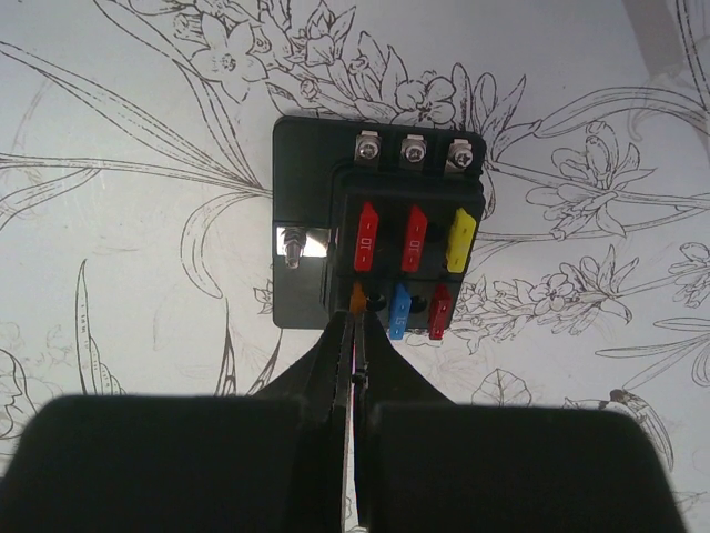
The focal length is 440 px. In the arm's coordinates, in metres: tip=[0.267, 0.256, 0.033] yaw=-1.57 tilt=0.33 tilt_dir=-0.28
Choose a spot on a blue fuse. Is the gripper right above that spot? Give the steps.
Blue fuse: at (401, 305)
Where the gripper would land: (337, 274)
Offset right in the image ≈ 0.020 m
Offset up in the image ≈ 0.006 m (measured parallel to the ground, though from here the point appears below the landing spot)
Image right, in the arm's axes = (cos(yaw), sin(yaw)) = (cos(-1.57), sin(-1.57)) = (0.001, -1.000)
Image up, in the arm's axes = (-sin(yaw), cos(yaw)) = (1.000, 0.001)
Move = offset right * image right + offset up * image up = 0.020 * (0.001, -1.000) + 0.006 * (1.000, 0.001) = (0.006, -0.020) m
Target = tip + move = (0.267, 0.256) + (0.006, -0.020) = (0.273, 0.236) m
Length of the move = sqrt(0.006^2 + (-0.020)^2) = 0.021 m
Lined up (within 0.02 m)? 0.021 >= 0.02, so no
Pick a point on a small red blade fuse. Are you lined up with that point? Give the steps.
Small red blade fuse: at (368, 217)
Where the gripper would land: (337, 274)
Offset right in the image ≈ 0.009 m
Offset up in the image ≈ 0.039 m
Image right, in the arm's axes = (cos(yaw), sin(yaw)) = (cos(-1.57), sin(-1.57)) = (0.001, -1.000)
Image up, in the arm's axes = (-sin(yaw), cos(yaw)) = (1.000, 0.001)
Move = offset right * image right + offset up * image up = 0.009 * (0.001, -1.000) + 0.039 * (1.000, 0.001) = (0.039, -0.009) m
Target = tip + move = (0.267, 0.256) + (0.039, -0.009) = (0.306, 0.247) m
Length of the move = sqrt(0.039^2 + (-0.009)^2) = 0.040 m
Lined up (within 0.02 m)? 0.040 >= 0.02, so no
